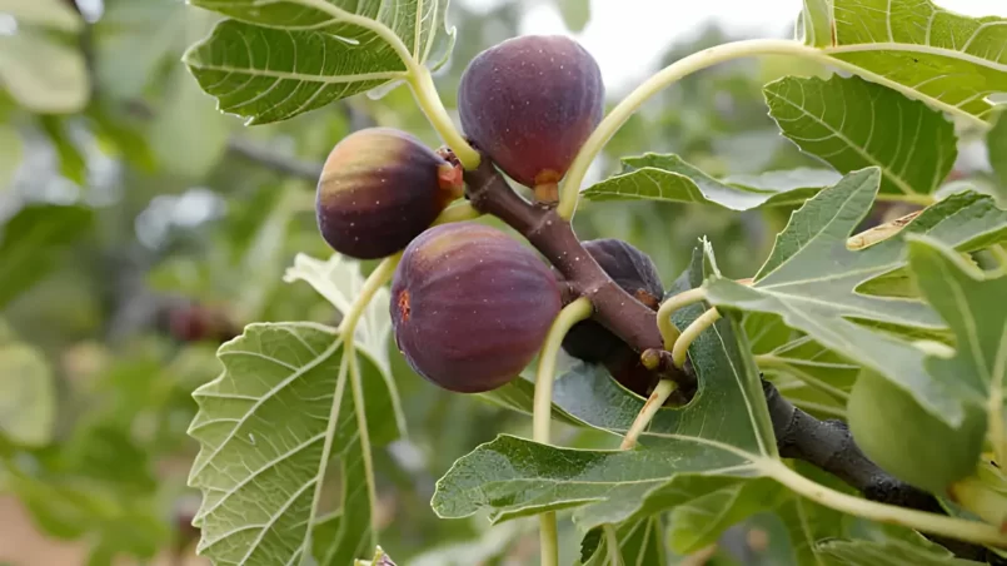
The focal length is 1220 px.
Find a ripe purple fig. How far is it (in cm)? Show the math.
Location: (470, 306)
Edge pixels: (455, 224), (487, 390)
Size in pixels = sqrt((487 - 455)^2 + (390 - 224)^2) = 169 px
True size ≈ 4.5 cm
Distance = focal length * true size / size in pixels = 1220 * 4.5 / 169 = 32.5 cm
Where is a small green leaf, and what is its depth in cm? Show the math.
Location: (698, 185)
Edge pixels: (588, 188), (833, 180)
Size in pixels = sqrt((833 - 588)^2 + (188 - 180)^2) = 245 px
True size ≈ 7.4 cm
Distance = focal length * true size / size in pixels = 1220 * 7.4 / 245 = 36.8 cm
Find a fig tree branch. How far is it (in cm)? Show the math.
Location: (573, 263)
Edge pixels: (468, 170), (693, 383)
Size in pixels = sqrt((693 - 468)^2 + (383 - 170)^2) = 310 px
True size ≈ 8.7 cm
Distance = focal length * true size / size in pixels = 1220 * 8.7 / 310 = 34.2 cm
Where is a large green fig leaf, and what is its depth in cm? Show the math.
Location: (648, 473)
Edge pixels: (435, 509), (766, 408)
Size in pixels = sqrt((766 - 435)^2 + (509 - 408)^2) = 346 px
True size ≈ 8.6 cm
Distance = focal length * true size / size in pixels = 1220 * 8.6 / 346 = 30.3 cm
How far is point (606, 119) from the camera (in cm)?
34.8
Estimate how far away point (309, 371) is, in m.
0.400
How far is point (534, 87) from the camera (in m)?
0.344
